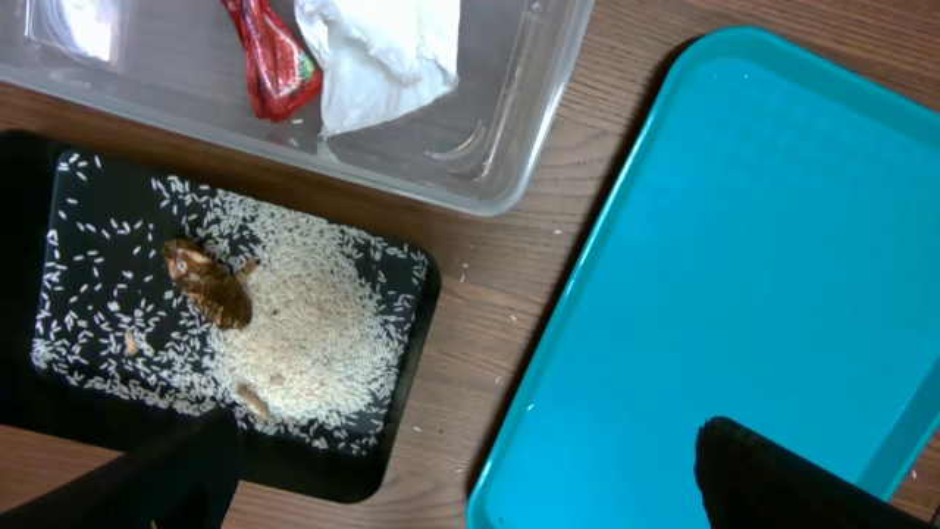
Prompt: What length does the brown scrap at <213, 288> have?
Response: around 2.9 inches

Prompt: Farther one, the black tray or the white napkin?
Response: the black tray

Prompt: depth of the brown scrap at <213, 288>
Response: around 12.0 inches

